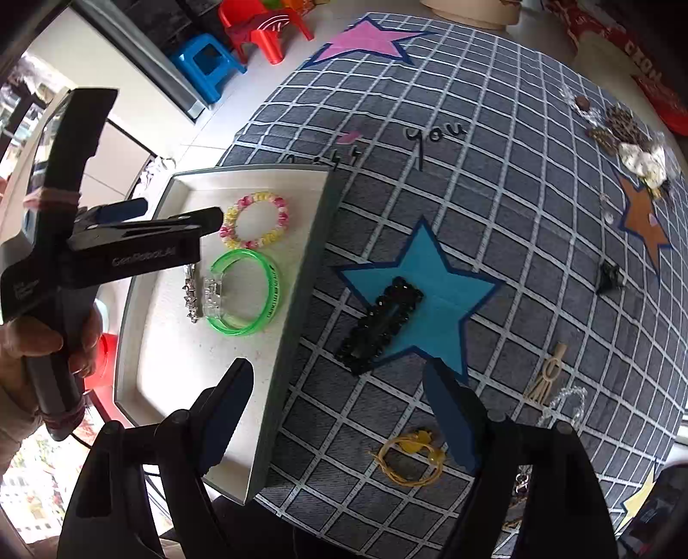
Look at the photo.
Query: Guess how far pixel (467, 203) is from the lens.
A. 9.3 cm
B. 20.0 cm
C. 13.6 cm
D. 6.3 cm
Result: B
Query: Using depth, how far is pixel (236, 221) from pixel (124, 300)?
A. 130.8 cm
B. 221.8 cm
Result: A
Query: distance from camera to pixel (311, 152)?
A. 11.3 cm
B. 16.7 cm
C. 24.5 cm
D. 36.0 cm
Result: C
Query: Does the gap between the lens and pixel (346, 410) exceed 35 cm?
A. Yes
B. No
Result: B
